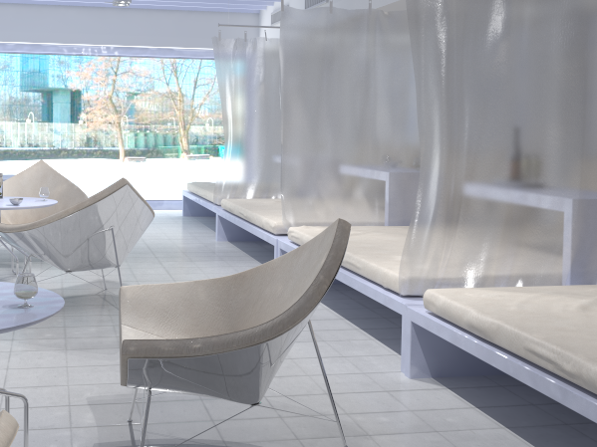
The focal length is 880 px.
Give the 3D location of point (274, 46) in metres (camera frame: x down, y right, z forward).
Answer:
(-1.63, -0.22, 8.06)

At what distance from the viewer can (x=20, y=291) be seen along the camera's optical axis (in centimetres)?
242

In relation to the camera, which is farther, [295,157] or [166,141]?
[166,141]

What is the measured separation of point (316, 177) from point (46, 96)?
7.08 metres

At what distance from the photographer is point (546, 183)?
3.98m

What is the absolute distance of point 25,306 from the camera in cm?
245

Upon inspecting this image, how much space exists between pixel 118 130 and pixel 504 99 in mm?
9072

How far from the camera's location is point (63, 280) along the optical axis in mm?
5862

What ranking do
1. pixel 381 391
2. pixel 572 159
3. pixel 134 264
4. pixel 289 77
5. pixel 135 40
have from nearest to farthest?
pixel 381 391 < pixel 572 159 < pixel 289 77 < pixel 134 264 < pixel 135 40

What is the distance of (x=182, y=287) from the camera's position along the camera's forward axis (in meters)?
3.22

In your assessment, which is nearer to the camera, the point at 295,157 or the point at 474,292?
the point at 474,292

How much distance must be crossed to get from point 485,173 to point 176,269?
3115 mm

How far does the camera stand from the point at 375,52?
6.00 m

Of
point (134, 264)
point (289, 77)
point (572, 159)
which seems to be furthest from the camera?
point (134, 264)

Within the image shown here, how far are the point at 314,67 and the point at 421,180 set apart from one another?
2233 mm

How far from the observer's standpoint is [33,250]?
4.90 m

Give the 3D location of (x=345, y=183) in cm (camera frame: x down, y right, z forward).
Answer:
(-27, 31, 603)

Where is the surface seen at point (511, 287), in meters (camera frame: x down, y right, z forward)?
(0.26, 0.88, 3.79)

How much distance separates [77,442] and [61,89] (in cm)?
972

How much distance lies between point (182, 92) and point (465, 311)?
9.60 meters

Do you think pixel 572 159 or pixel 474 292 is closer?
pixel 474 292

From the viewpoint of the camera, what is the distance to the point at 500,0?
3777mm

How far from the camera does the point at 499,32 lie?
12.4 feet
